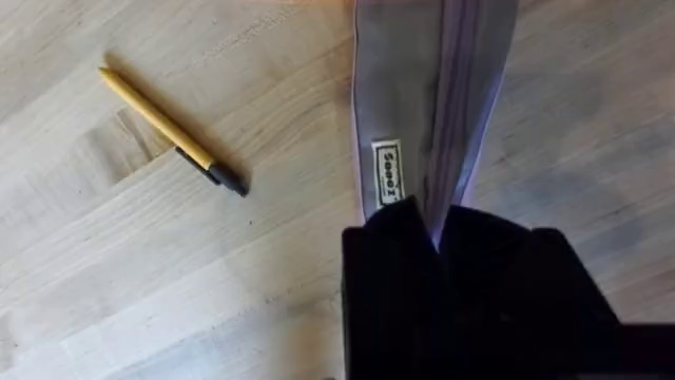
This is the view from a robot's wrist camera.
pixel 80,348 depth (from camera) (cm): 33.9
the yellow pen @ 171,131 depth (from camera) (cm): 28.7
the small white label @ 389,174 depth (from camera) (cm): 20.0
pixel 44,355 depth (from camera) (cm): 34.7
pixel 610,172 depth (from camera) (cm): 24.6
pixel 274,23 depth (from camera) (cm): 27.2
